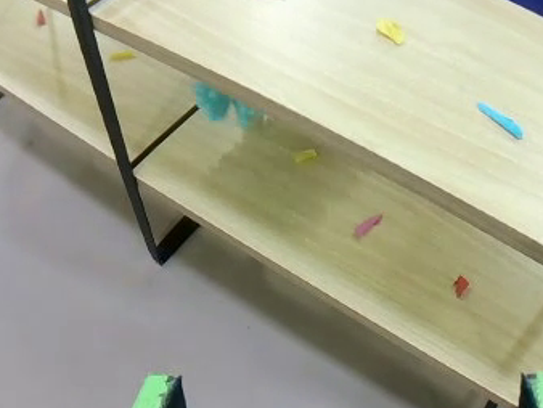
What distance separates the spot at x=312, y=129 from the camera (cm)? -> 32.9 cm from the camera.
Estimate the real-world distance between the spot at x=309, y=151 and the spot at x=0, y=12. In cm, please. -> Best guess: 48.0 cm.
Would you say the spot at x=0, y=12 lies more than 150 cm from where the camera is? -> no
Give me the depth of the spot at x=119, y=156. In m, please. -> I'd say 0.513 m.
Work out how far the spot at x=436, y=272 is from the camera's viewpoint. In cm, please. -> 46.6 cm or so.
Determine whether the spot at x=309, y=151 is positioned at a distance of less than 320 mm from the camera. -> no
